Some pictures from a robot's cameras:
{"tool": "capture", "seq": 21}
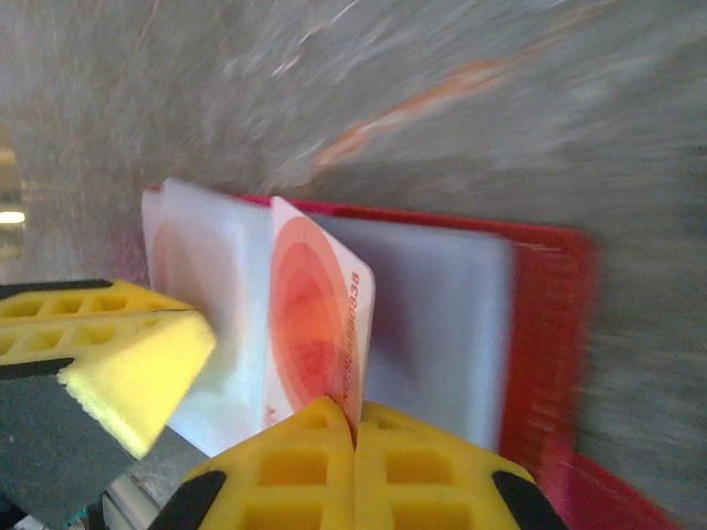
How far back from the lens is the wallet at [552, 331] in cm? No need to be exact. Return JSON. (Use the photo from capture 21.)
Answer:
{"result_cm": 8}
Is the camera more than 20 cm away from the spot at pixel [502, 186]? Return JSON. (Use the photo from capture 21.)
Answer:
{"result": false}
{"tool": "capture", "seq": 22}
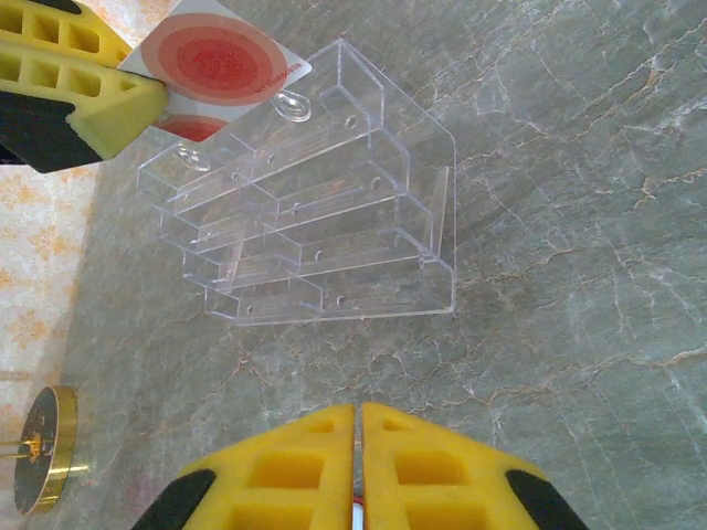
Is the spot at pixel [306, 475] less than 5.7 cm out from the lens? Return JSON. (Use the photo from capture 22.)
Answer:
{"result": false}
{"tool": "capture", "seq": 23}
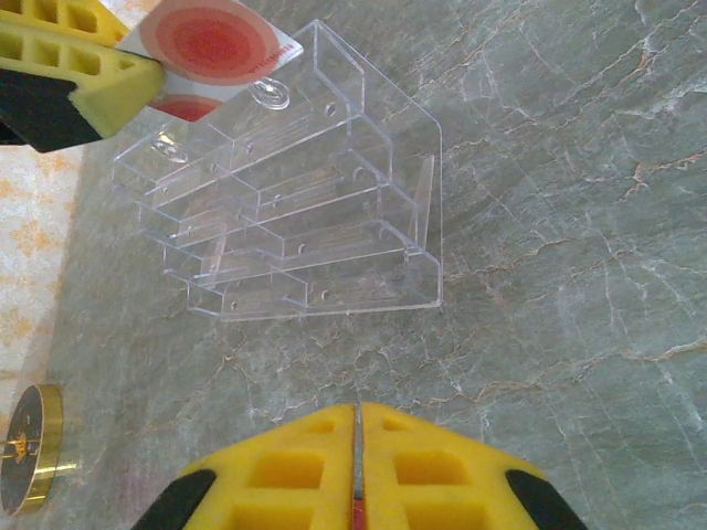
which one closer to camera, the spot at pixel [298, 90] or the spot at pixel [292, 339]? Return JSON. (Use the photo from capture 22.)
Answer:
{"result": "spot at pixel [298, 90]"}
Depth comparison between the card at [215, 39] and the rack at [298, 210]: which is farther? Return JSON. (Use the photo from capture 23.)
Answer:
{"result": "rack"}
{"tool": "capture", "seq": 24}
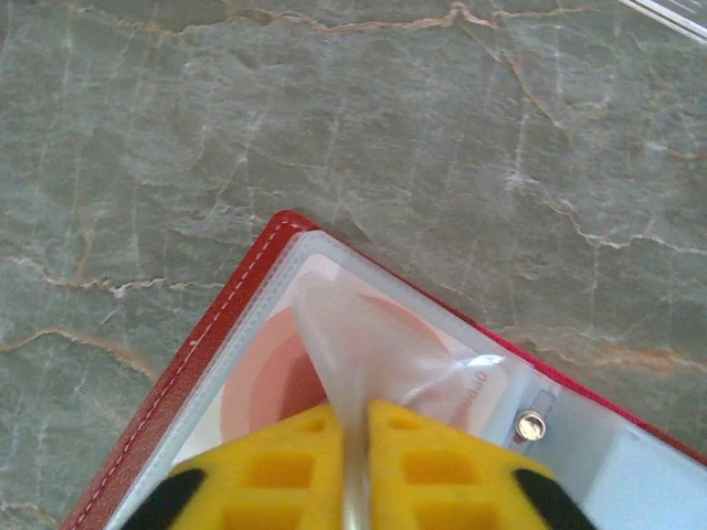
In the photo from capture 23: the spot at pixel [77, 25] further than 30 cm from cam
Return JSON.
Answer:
{"result": false}
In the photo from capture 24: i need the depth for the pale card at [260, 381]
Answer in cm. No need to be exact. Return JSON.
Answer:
{"result_cm": 11}
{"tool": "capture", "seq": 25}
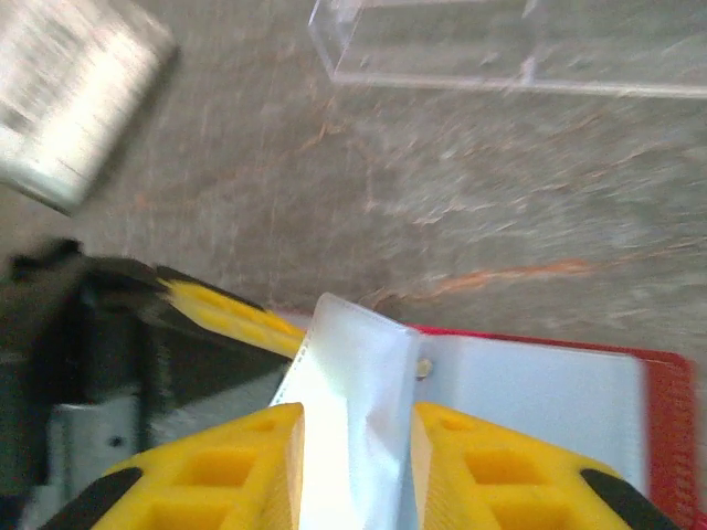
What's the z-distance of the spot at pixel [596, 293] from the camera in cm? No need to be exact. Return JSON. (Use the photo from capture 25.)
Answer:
{"result_cm": 14}
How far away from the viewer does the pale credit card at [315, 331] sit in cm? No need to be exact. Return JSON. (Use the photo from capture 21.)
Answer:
{"result_cm": 10}
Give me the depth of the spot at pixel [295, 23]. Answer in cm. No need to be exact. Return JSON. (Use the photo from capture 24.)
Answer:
{"result_cm": 13}
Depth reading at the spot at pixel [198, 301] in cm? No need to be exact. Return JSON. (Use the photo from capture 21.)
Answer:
{"result_cm": 14}
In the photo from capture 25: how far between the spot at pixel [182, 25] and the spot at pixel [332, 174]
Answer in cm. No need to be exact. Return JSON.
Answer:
{"result_cm": 20}
